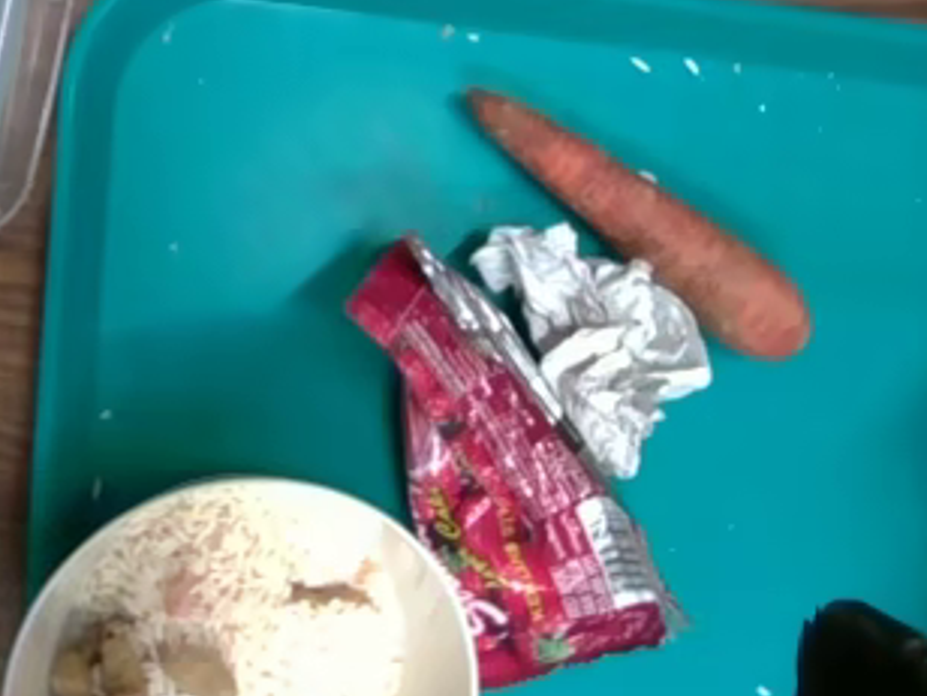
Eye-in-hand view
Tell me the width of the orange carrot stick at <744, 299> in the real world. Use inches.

0.8 in.

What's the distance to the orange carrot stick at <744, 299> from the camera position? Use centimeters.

28.1 cm.

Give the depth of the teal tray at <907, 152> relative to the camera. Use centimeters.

31.9 cm.

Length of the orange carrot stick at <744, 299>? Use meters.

0.120 m.

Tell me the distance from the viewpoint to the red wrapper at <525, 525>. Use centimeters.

27.1 cm.

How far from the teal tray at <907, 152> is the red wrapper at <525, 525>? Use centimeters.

18.2 cm.

